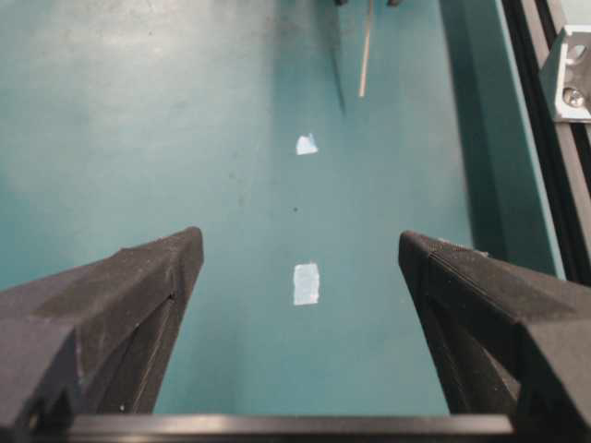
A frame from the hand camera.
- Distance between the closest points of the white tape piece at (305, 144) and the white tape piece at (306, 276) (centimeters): 6
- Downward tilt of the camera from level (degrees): 59
